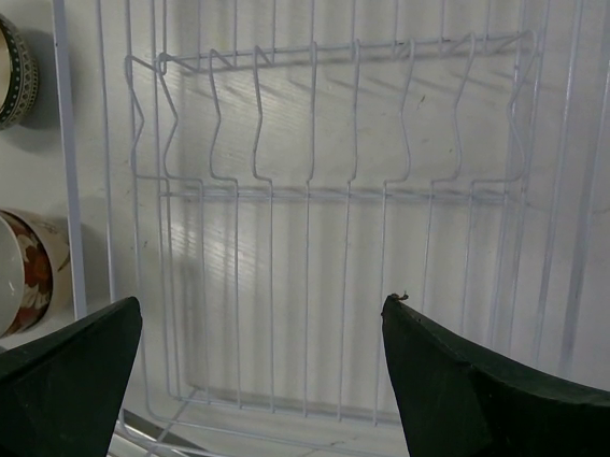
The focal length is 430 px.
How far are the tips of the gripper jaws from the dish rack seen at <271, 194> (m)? The dish rack seen at <271, 194> is 0.221 metres away.
